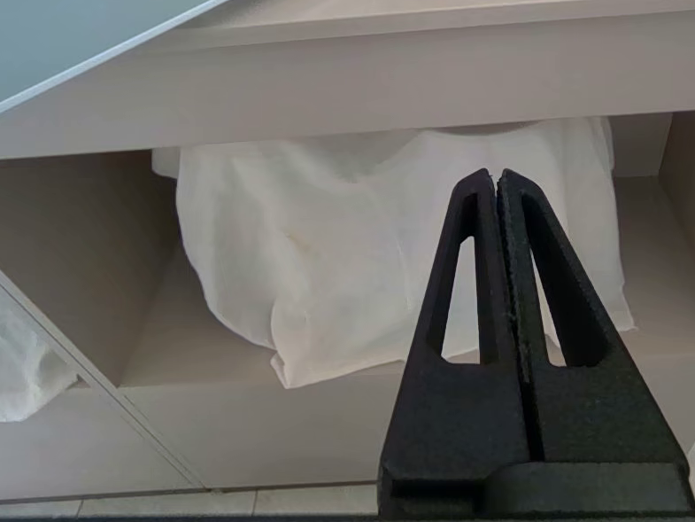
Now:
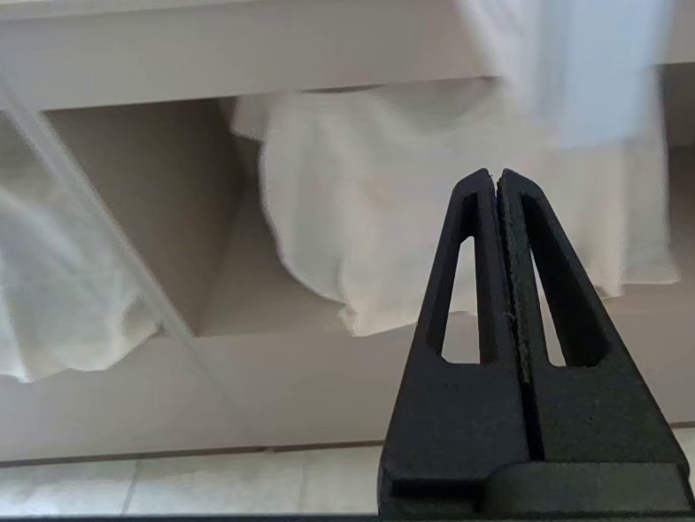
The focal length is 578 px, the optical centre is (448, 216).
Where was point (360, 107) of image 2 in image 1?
[276, 151]
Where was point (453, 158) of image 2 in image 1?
[381, 201]
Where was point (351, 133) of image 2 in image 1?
[269, 177]
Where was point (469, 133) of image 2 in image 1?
[397, 177]
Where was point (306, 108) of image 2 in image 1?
[217, 152]
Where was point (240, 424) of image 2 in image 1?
[180, 467]
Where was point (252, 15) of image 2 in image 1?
[115, 68]
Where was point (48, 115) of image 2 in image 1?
out of view
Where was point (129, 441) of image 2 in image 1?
[66, 484]
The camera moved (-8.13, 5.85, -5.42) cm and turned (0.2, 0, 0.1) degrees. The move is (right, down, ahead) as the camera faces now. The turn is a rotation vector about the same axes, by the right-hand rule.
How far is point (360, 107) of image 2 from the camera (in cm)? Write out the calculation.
In image 1: (276, 151)
Lens distortion: small
Without the rotation = (276, 151) rotated by (-0.2, 0, -0.1) degrees = (276, 153)
Disparity in x = 276 − 360 = -84 px
Pixels from centre = 276 − 448 = -172 px
Depth = (focal length × move right − pixels from centre × move ahead) / disparity = (578 × (-8.13) − (-172) × (-5.42)) / (-84) = (-4699.14 − 932.24) / (-84) = -5631.38 / (-84) = 67.0 cm
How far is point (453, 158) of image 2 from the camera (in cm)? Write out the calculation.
In image 1: (381, 201)
Lens distortion: small
Without the rotation = (381, 201) rotated by (-0.2, 0, -0.1) degrees = (381, 203)
Disparity in x = 381 − 453 = -72 px
Pixels from centre = 381 − 448 = -67 px
Depth = (focal length × move right − pixels from centre × move ahead) / disparity = (578 × (-8.13) − (-67) × (-5.42)) / (-72) = (-4699.14 − 363.14) / (-72) = -5062.28 / (-72) = 70.3 cm
